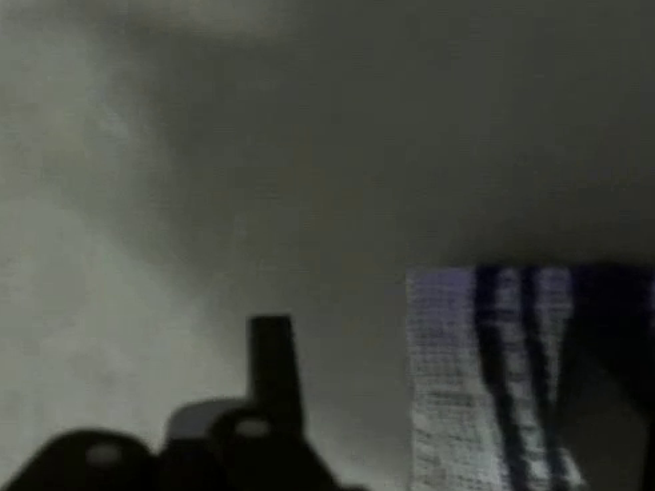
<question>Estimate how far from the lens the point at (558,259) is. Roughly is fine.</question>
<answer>The point at (558,259) is at a depth of 20 centimetres.</answer>
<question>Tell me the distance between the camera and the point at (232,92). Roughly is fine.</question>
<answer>Seen from the camera, the point at (232,92) lies at a depth of 24 centimetres.</answer>
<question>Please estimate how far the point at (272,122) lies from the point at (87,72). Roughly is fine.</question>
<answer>Taking depth into account, the point at (272,122) and the point at (87,72) are 6 centimetres apart.</answer>
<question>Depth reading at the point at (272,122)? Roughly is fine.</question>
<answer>Relative to the camera, the point at (272,122) sits at a depth of 23 centimetres.</answer>
